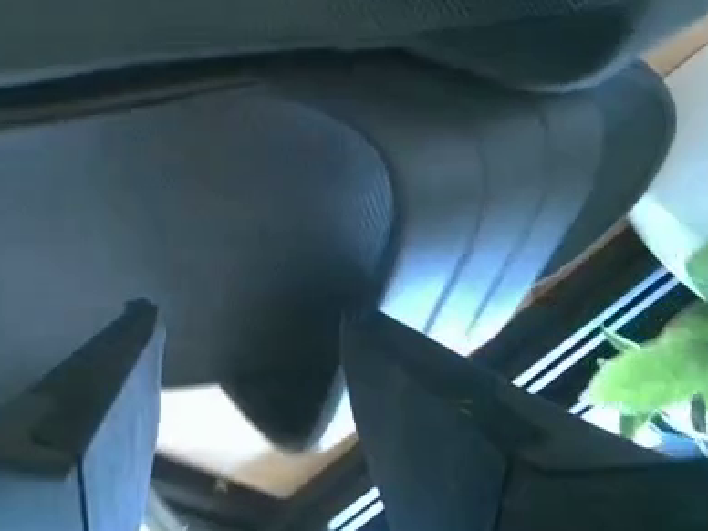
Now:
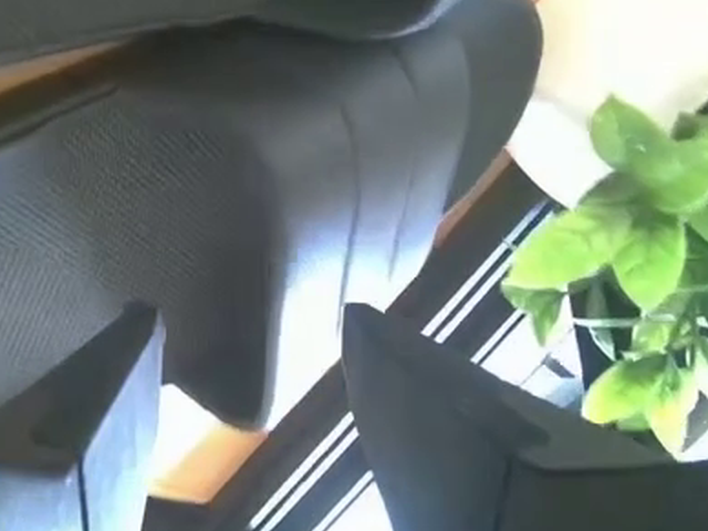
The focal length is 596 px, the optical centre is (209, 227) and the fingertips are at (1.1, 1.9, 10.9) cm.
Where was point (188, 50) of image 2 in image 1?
[343, 64]
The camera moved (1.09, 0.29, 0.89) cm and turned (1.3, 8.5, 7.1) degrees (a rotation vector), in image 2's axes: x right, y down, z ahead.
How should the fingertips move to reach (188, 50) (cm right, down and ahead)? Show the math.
In image 1: (343, 64)
Lens distortion: small
Corrected for the turn = (343, 64) rotated by (-1.3, -8.5, -7.1) degrees = (233, 72)
Shift in x = 233 - 188 = 45 px
Pixels from centre = 233 - 209 = 24 px
Depth = (focal length * move right - pixels from centre * move ahead) / shift = (596 * 1.09 - 24 * 0.89) / 45 = (649.64 - 21.36) / 45 = 628.28 / 45 = 14.0 cm
Right of the camera = (x - centre x) * depth / focal length = (188 - 209) * 14.0 / 596 = -0.5 cm
Down from the camera = (y - centre y) * depth / focal length = (50 - 227) * 14.0 / 596 = -4.2 cm
Offset = (right, down, depth) - fingertips = (-0.5, -4.2, 14.0) - (1.1, 1.9, 10.9) = (-1.6, -6.1, 3.1) cm
Is that point where the fingertips would close? no
